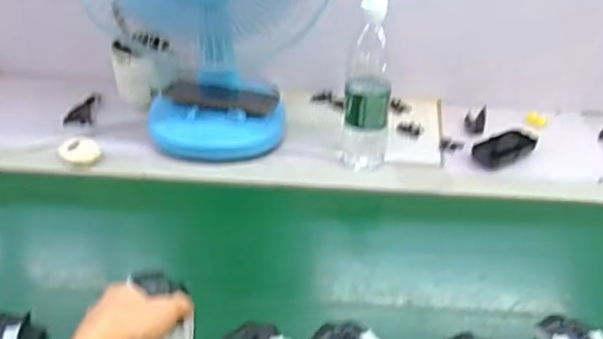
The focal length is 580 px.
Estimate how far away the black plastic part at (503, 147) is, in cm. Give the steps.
Edges: (472, 161), (536, 137)
Actual span ≈ 10.6 cm
Span in the image = √((536 - 472)² + (161 - 137)²) = 68 px
Distance = focal length · actual span / span in the image = 580 · 10.6 / 68 = 90.4 cm
